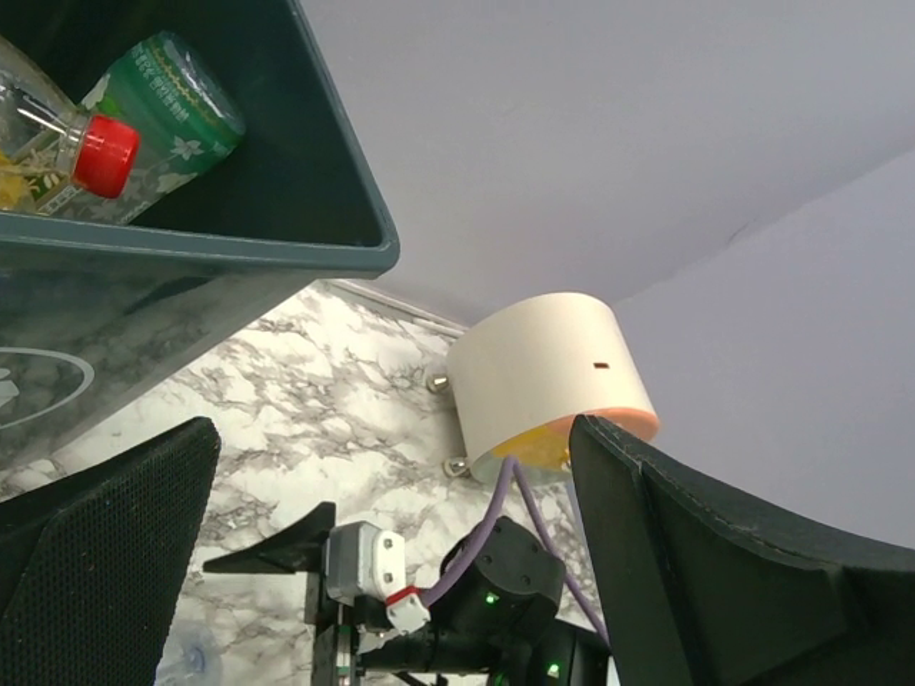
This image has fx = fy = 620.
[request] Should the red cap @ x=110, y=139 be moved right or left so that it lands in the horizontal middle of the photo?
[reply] right
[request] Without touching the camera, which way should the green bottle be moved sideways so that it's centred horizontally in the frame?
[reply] right
